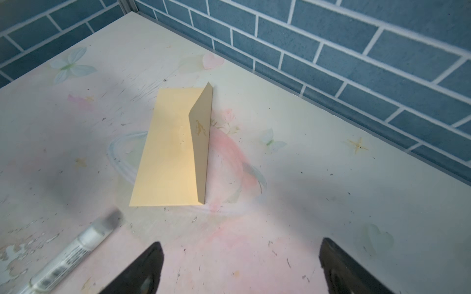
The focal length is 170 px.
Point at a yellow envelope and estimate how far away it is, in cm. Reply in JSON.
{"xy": [170, 180], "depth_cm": 26.2}
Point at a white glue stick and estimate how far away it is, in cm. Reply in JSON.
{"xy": [43, 282], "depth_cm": 18.9}
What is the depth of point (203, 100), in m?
0.30
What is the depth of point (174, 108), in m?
0.32
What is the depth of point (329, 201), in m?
0.25
